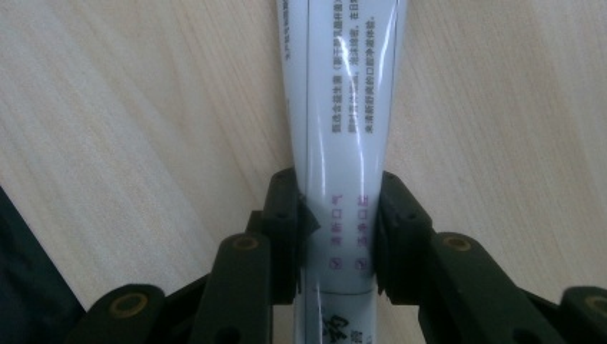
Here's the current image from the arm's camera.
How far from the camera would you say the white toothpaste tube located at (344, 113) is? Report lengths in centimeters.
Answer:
The depth is 7.7 centimeters.
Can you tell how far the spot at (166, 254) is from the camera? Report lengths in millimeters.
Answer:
Looks like 117 millimeters.
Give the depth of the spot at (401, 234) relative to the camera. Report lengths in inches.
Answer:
Estimated at 2.8 inches.
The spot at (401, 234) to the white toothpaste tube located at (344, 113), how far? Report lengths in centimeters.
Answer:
It comes to 3.2 centimeters.
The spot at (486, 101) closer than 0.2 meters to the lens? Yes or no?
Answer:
Yes.
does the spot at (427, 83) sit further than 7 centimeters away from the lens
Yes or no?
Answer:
Yes.
